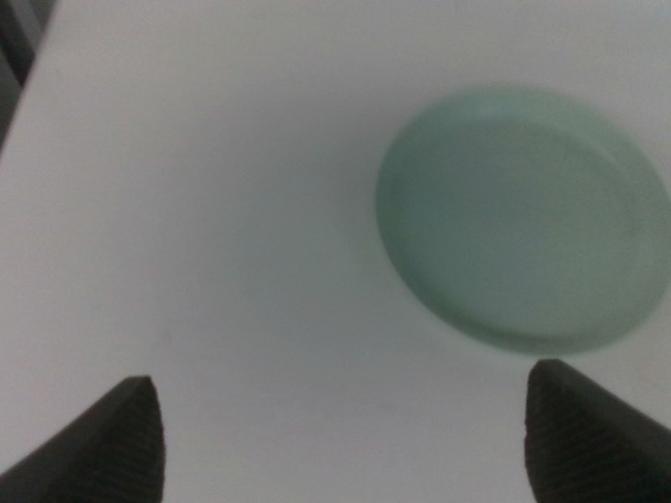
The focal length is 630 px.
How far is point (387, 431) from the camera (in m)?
0.342
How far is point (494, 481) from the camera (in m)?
0.334
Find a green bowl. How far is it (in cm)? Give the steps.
Location: (526, 217)
Edges: (393, 142), (661, 298)
Size in pixels = sqrt((661 - 393)^2 + (298 - 142)^2) = 310 px
True size ≈ 18.7 cm
Distance = focal length * true size / size in pixels = 630 * 18.7 / 310 = 38.0 cm
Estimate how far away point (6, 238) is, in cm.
37.3
